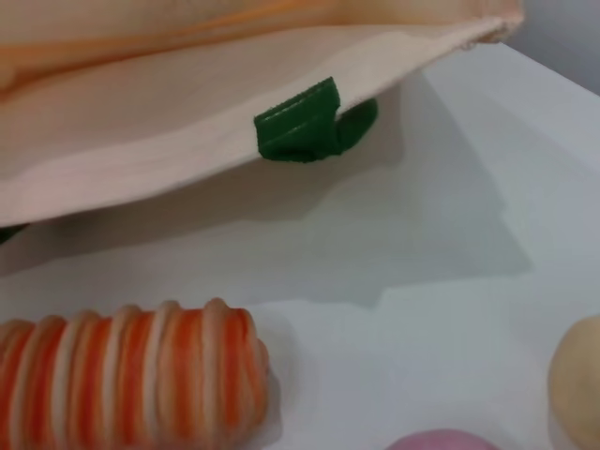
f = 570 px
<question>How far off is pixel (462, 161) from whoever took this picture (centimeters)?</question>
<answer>I'd say 30.9 cm.</answer>
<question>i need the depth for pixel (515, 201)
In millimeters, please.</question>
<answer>The camera is 285 mm from pixel (515, 201).</answer>
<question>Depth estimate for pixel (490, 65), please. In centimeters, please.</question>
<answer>That's 37.3 cm.</answer>
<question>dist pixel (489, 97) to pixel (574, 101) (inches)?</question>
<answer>About 1.9 in, straight-line.</answer>
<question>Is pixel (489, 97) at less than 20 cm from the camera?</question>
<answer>No.</answer>
